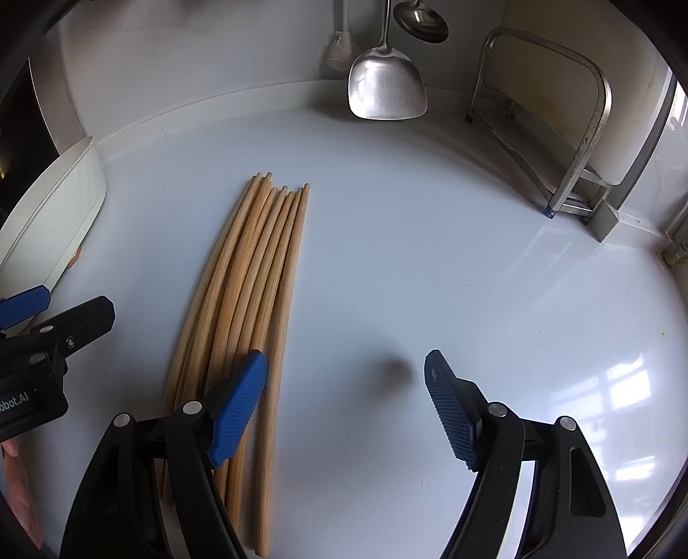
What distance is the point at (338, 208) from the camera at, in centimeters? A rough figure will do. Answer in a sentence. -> The point at (338, 208) has a depth from the camera of 18 centimeters.
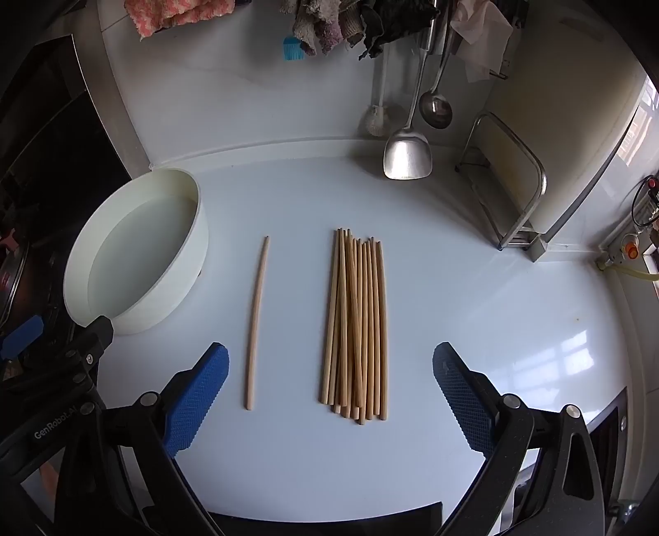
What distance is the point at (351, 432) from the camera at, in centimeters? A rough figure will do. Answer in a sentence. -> The point at (351, 432) has a depth from the camera of 24 centimeters.
